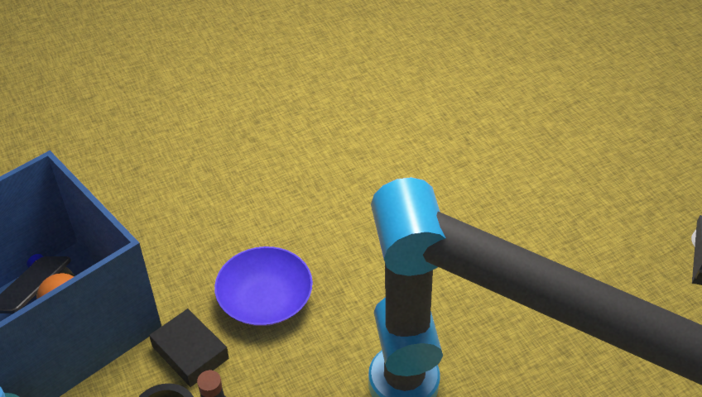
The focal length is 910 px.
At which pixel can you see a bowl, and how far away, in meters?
[263, 285], 1.549 meters

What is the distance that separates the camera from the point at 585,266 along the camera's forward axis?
158.3 cm

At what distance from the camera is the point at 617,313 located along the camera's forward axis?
104.1 centimetres

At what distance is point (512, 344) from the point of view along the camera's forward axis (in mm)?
1475

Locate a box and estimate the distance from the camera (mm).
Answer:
(189,346), 1430 mm

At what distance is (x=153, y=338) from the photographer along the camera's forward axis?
1440 mm

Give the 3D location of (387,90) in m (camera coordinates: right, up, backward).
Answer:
(0.077, 0.225, -1.896)

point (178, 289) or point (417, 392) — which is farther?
point (178, 289)

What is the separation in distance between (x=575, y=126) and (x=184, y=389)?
0.937 metres

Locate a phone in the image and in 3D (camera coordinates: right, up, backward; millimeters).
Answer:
(30, 283), at (-510, -135, -1445)

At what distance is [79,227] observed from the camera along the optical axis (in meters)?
1.546

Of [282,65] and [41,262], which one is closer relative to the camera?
[41,262]

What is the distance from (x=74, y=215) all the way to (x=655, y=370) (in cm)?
98.0

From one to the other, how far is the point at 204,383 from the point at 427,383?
0.380m

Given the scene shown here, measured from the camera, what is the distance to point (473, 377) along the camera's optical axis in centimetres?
143.3

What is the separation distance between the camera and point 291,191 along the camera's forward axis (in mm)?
1702

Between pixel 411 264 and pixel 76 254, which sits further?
pixel 76 254

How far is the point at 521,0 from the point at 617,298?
1212 millimetres

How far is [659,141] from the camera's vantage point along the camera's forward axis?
1.795 m

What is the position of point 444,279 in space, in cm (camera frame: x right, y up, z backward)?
(16.2, -13.9, -156.4)
